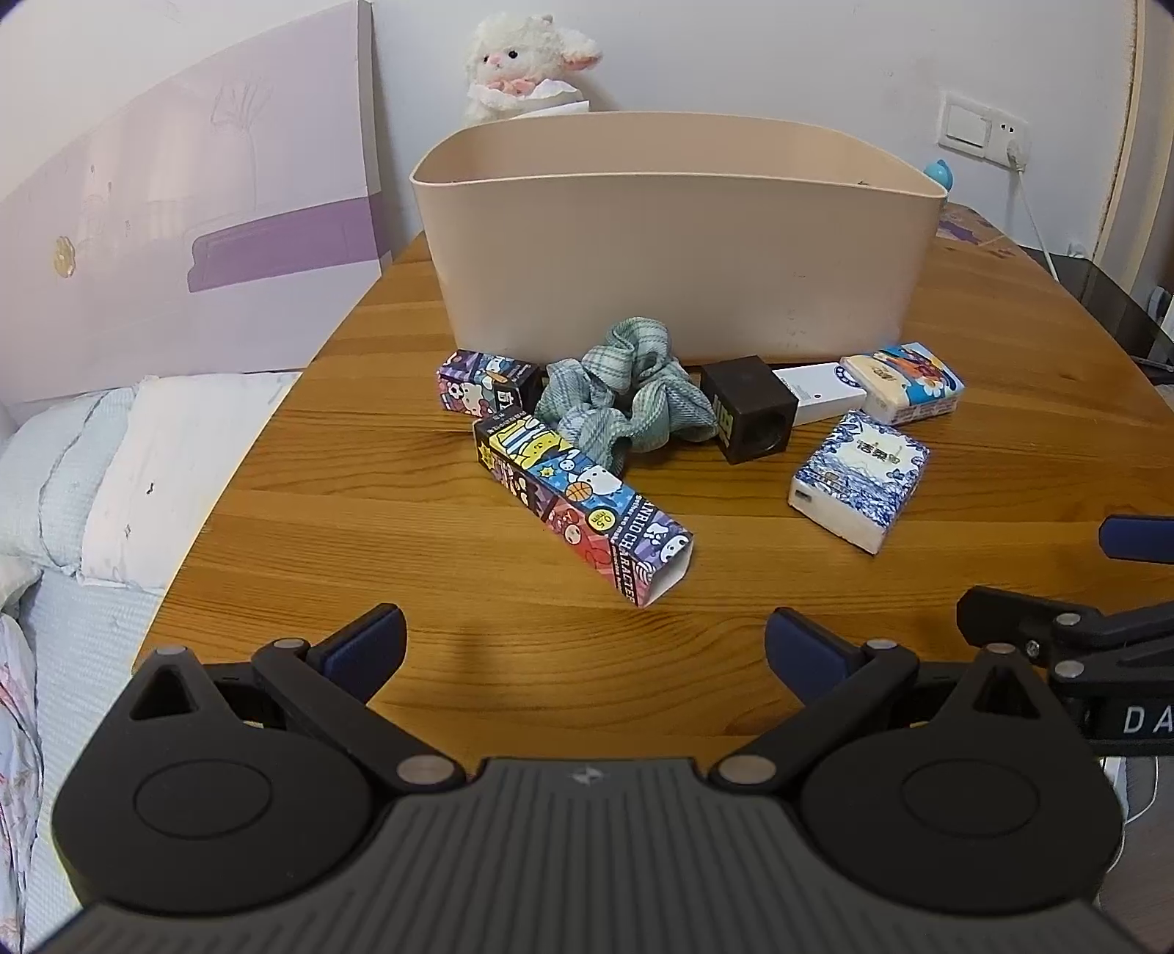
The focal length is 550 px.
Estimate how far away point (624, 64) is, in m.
0.558
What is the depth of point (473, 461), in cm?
26.3
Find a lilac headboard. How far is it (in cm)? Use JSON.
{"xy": [184, 199], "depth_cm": 59.8}
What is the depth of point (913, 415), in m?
0.262
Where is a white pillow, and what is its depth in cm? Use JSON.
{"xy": [169, 456], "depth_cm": 69.7}
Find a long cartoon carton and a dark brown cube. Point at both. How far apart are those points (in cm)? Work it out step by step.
Long cartoon carton: pixel (584, 503), depth: about 21.0 cm
Dark brown cube: pixel (749, 419), depth: about 23.5 cm
Offset in the image plane: about 8.1 cm
Depth offset = 23.5 - 21.0 = 2.5 cm
Distance = sqrt(offset in the image plane^2 + depth offset^2) = sqrt(8.1^2 + 2.5^2) = 8.5 cm
